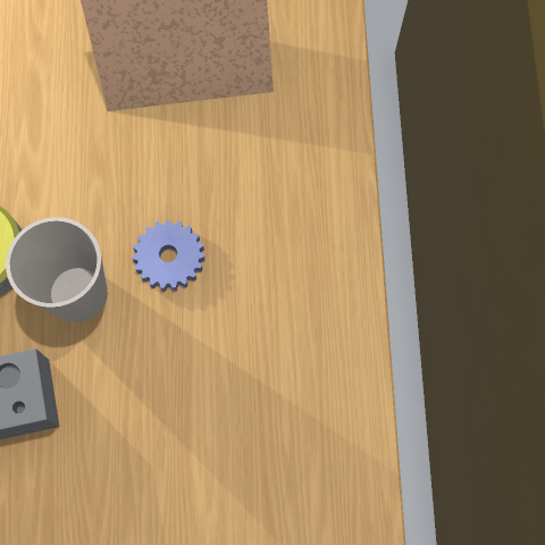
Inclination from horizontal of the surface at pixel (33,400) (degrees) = 0
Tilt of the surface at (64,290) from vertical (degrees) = 90
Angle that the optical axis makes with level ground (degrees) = 74
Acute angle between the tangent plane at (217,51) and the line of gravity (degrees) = 25
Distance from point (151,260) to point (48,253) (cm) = 8.6
